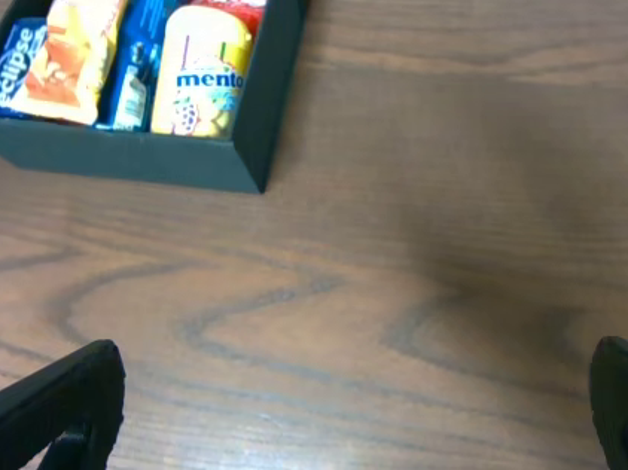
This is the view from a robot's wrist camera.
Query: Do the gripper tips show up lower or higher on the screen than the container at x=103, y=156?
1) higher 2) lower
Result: 2
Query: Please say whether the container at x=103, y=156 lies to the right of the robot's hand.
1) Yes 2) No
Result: 2
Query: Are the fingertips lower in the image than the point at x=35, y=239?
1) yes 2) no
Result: 1
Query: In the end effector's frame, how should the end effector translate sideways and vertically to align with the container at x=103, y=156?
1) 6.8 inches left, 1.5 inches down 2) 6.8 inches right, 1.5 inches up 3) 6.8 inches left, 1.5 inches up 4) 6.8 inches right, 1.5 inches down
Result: 1
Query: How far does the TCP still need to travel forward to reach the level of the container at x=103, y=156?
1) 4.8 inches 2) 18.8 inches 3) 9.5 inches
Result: 3
